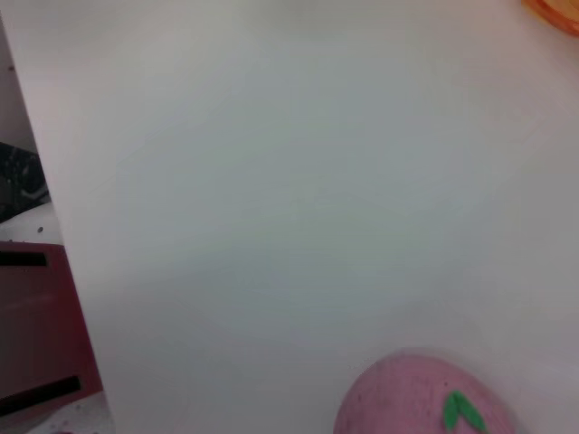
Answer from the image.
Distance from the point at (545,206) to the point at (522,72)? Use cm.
5.6 centimeters

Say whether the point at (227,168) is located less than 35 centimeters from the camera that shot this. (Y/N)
Y

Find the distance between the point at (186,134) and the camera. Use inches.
10.2 inches

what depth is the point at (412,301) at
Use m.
0.228 meters

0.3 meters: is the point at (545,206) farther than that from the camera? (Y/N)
N

